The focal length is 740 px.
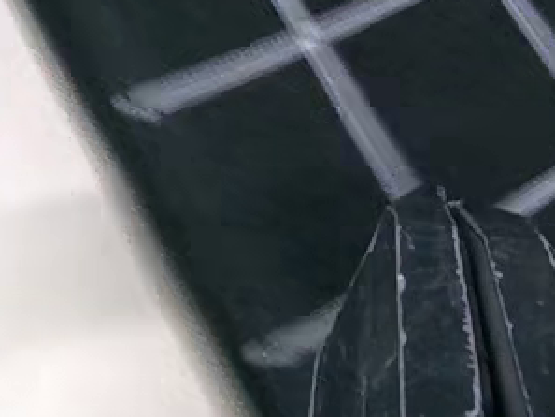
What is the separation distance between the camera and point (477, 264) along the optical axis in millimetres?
74

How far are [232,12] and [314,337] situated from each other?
52 millimetres

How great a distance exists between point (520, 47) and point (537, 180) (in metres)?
0.025

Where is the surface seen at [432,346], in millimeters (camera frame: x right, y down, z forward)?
(13, 12, 64)

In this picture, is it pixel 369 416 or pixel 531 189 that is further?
pixel 531 189

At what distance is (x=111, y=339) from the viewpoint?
0.379 feet

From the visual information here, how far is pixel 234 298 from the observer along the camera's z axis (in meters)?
0.100

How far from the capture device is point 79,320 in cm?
11.7

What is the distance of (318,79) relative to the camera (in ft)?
0.366

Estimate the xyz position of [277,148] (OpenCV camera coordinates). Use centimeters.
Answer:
(0.0, -0.9, 10.7)

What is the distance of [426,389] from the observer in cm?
6.1

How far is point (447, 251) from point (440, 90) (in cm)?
4.5

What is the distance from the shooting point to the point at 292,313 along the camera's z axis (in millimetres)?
98

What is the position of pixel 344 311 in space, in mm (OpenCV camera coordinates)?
(7, 10, 75)

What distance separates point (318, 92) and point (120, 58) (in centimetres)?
3.0

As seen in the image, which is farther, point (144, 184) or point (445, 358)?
point (144, 184)

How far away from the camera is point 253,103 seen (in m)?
0.110

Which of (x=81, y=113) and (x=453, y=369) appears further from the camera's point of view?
(x=81, y=113)

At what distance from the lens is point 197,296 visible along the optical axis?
103mm
